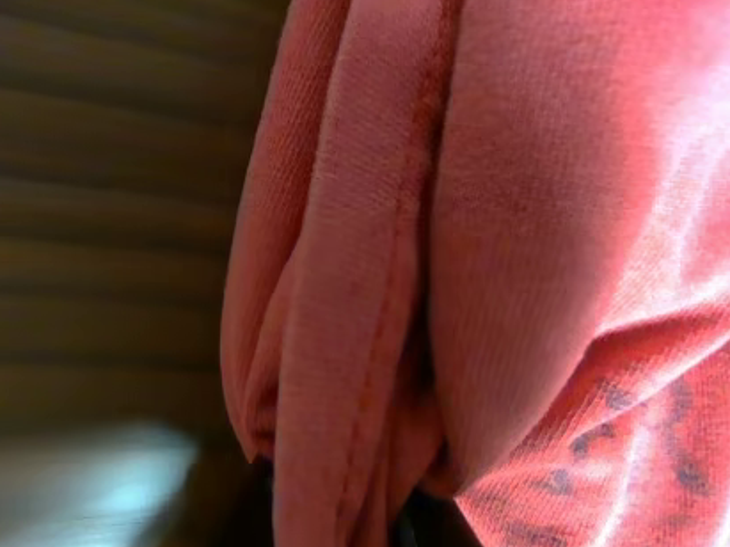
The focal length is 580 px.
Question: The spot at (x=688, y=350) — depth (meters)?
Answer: 0.149

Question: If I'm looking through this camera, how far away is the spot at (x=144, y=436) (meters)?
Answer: 0.104

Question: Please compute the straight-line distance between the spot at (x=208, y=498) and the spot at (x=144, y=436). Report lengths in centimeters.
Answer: 1.9

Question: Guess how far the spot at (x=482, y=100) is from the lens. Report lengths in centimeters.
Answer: 9.6

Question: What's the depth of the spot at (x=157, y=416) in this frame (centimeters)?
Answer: 10.5

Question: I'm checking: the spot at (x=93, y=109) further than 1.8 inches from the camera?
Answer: yes

